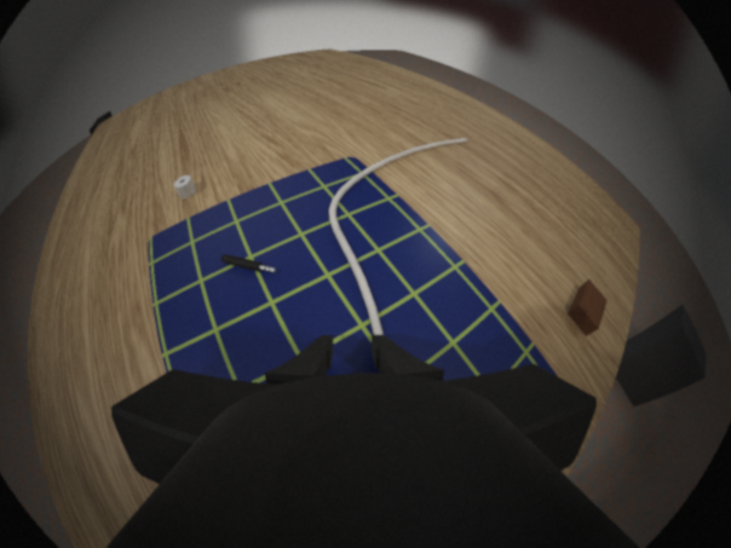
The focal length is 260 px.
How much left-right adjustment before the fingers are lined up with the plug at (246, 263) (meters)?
Should be 0.086 meters left.
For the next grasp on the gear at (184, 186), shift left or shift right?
Hmm, left.
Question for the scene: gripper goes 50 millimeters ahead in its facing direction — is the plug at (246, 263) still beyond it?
nope
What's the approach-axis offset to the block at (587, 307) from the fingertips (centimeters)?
It's 0.5 centimeters.
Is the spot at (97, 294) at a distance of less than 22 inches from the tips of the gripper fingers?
yep
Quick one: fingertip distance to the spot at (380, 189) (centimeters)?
17.1 centimeters.
